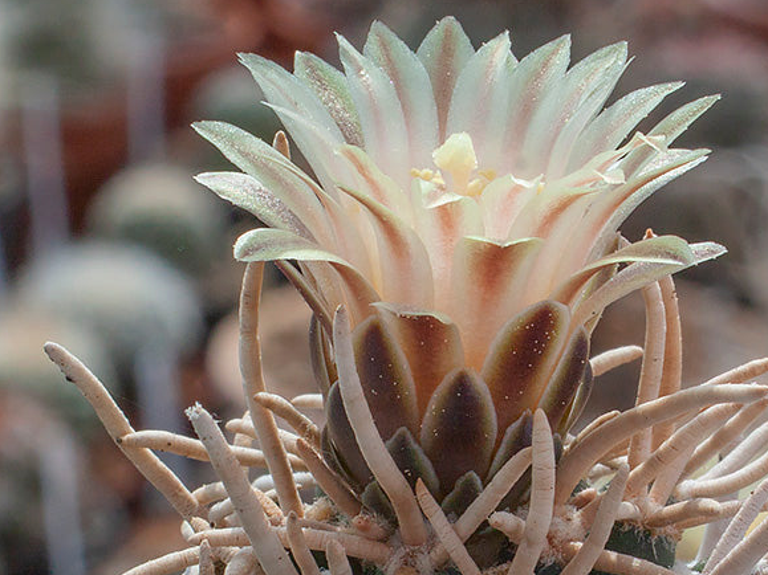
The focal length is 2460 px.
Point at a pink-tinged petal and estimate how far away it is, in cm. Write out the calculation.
Pixel: (604, 219)
Edges: (533, 273), (706, 150)
Span in pixels = √((706 - 533)² + (273 - 150)²) = 212 px
Actual span ≈ 1.3 cm
Depth = focal length · actual span / span in pixels = 2460 · 1.3 / 212 = 15.1 cm
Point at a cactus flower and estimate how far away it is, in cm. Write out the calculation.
Pixel: (458, 229)
Edges: (438, 496), (462, 31)
Span in pixels = √((462 - 438)² + (496 - 31)²) = 466 px
Actual span ≈ 2.8 cm
Depth = focal length · actual span / span in pixels = 2460 · 2.8 / 466 = 14.8 cm
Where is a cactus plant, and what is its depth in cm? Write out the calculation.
Pixel: (114, 297)
Edges: (23, 272), (200, 319)
Span in pixels = √((200 - 23)² + (319 - 272)²) = 183 px
Actual span ≈ 3.3 cm
Depth = focal length · actual span / span in pixels = 2460 · 3.3 / 183 = 44.4 cm
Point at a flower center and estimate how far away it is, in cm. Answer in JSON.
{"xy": [456, 167], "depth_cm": 14.9}
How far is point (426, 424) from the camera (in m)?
0.150
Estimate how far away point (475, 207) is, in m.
0.145
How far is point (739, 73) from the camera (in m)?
0.492
